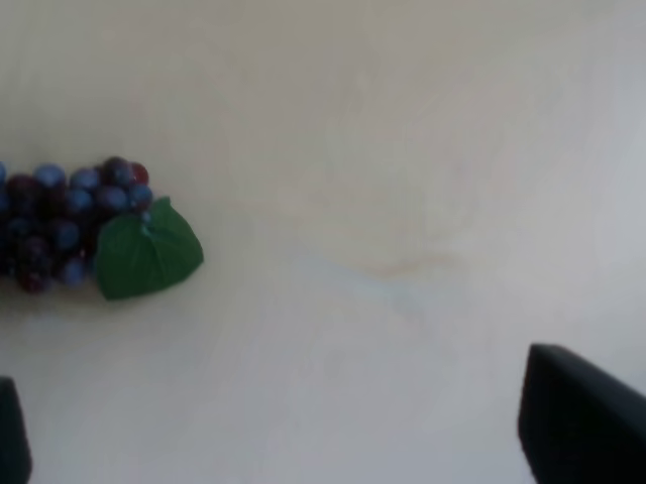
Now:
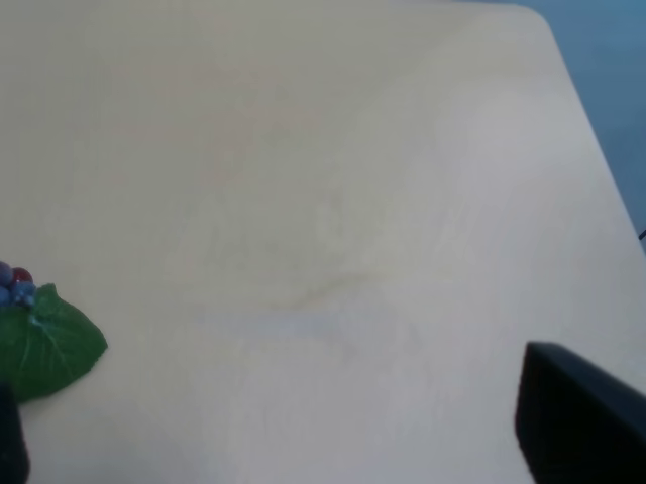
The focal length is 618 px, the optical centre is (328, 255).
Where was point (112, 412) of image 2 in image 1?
[195, 327]
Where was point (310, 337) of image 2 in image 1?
[391, 309]
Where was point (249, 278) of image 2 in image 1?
[350, 229]
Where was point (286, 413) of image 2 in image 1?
[348, 377]
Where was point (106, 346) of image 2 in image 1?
[202, 261]
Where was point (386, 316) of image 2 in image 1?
[470, 309]
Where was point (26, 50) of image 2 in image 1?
out of view
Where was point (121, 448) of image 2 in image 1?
[196, 363]
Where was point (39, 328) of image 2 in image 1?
[149, 239]
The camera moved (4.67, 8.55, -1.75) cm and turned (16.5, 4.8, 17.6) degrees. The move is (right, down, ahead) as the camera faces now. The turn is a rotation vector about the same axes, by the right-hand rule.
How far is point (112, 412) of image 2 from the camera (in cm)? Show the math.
Match in image 1: (195, 327)
Lens distortion: small
With the camera's turn undone = (195, 327) rotated by (-16.5, -4.8, -17.6) degrees = (186, 571)
Disparity in y = 571 - 412 = 159 px
Pixels from centre = 571 - 255 = 316 px
Depth = (focal length × move down - pixels from centre × move ahead) / disparity = (618 × 8.55 - 316 × (-1.75)) / 159 = (5283.9 - (-553)) / 159 = 5836.9 / 159 = 36.7 cm
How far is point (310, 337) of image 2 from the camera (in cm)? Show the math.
Match in image 1: (391, 309)
Lens distortion: small
With the camera's turn undone = (391, 309) rotated by (-16.5, -4.8, -17.6) degrees = (384, 479)
Disparity in y = 479 - 337 = 142 px
Pixels from centre = 479 - 255 = 224 px
Depth = (focal length × move down - pixels from centre × move ahead) / disparity = (618 × 8.55 - 224 × (-1.75)) / 142 = (5283.9 - (-392)) / 142 = 5675.9 / 142 = 40.0 cm
